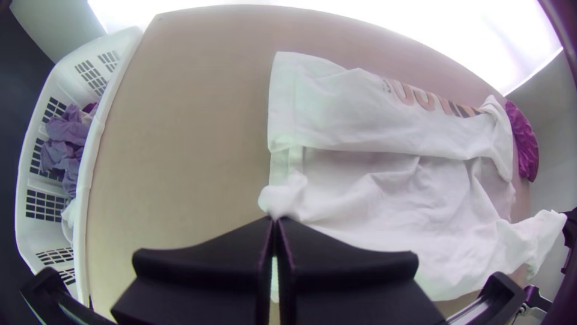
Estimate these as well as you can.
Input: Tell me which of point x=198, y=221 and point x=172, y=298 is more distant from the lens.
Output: Point x=198, y=221.
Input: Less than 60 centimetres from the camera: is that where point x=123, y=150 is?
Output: Yes.
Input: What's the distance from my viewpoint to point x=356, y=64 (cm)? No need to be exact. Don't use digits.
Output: Twenty-eight centimetres.
